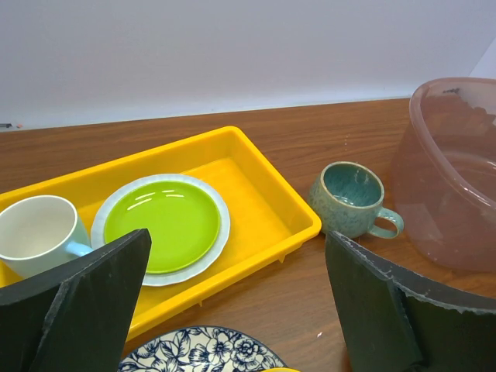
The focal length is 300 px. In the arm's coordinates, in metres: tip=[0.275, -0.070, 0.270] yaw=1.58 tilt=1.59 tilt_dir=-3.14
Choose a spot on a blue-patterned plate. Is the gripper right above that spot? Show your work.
Blue-patterned plate: pixel (194, 349)
Going straight down, the gripper lands at: (225, 355)
Error right in the image ~ -0.032 m
Error up in the image ~ 0.003 m
Image right, in the arm's axes = (cos(yaw), sin(yaw)) = (cos(1.58), sin(1.58)) = (-0.009, 1.000)
Image up, in the arm's axes = (-sin(yaw), cos(yaw)) = (-1.000, -0.009)
Move = error right * image right + error up * image up = -0.032 * (-0.009, 1.000) + 0.003 * (-1.000, -0.009) = (-0.003, -0.032) m
Goal = tip + move = (0.275, -0.070) + (-0.003, -0.032) = (0.272, -0.102) m
Distance to move = sqrt((-0.003)**2 + (-0.032)**2) = 0.032 m
Lined up (within 0.02 m)? 0.032 >= 0.02, so no
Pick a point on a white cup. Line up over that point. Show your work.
White cup: pixel (43, 234)
Going straight down, the gripper lands at: (225, 355)
Error right in the image ~ -0.219 m
Error up in the image ~ 0.118 m
Image right, in the arm's axes = (cos(yaw), sin(yaw)) = (cos(1.58), sin(1.58)) = (-0.009, 1.000)
Image up, in the arm's axes = (-sin(yaw), cos(yaw)) = (-1.000, -0.009)
Move = error right * image right + error up * image up = -0.219 * (-0.009, 1.000) + 0.118 * (-1.000, -0.009) = (-0.116, -0.220) m
Goal = tip + move = (0.275, -0.070) + (-0.116, -0.220) = (0.159, -0.290) m
Distance to move = sqrt((-0.116)**2 + (-0.220)**2) = 0.249 m
Lined up before moving (within 0.02 m)? 0.249 >= 0.02, so no
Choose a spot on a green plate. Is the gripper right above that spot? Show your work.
Green plate: pixel (180, 216)
Going straight down, the gripper lands at: (225, 355)
Error right in the image ~ -0.074 m
Error up in the image ~ 0.186 m
Image right, in the arm's axes = (cos(yaw), sin(yaw)) = (cos(1.58), sin(1.58)) = (-0.009, 1.000)
Image up, in the arm's axes = (-sin(yaw), cos(yaw)) = (-1.000, -0.009)
Move = error right * image right + error up * image up = -0.074 * (-0.009, 1.000) + 0.186 * (-1.000, -0.009) = (-0.185, -0.076) m
Goal = tip + move = (0.275, -0.070) + (-0.185, -0.076) = (0.090, -0.146) m
Distance to move = sqrt((-0.185)**2 + (-0.076)**2) = 0.200 m
Lined up (within 0.02 m)? 0.200 >= 0.02, so no
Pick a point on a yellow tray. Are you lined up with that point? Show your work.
Yellow tray: pixel (273, 220)
Going straight down, the gripper lands at: (225, 355)
Error right in the image ~ 0.066 m
Error up in the image ~ 0.204 m
Image right, in the arm's axes = (cos(yaw), sin(yaw)) = (cos(1.58), sin(1.58)) = (-0.009, 1.000)
Image up, in the arm's axes = (-sin(yaw), cos(yaw)) = (-1.000, -0.009)
Move = error right * image right + error up * image up = 0.066 * (-0.009, 1.000) + 0.204 * (-1.000, -0.009) = (-0.205, 0.064) m
Goal = tip + move = (0.275, -0.070) + (-0.205, 0.064) = (0.070, -0.006) m
Distance to move = sqrt((-0.205)**2 + 0.064**2) = 0.215 m
Lined up (within 0.02 m)? 0.215 >= 0.02, so no
